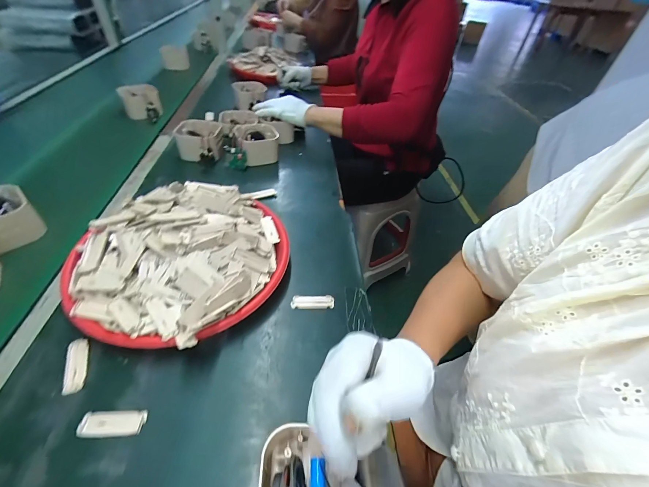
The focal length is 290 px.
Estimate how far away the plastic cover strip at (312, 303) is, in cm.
41.5
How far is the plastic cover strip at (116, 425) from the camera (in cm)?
29.2
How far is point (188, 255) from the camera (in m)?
0.365
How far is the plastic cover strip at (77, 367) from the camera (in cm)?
32.7
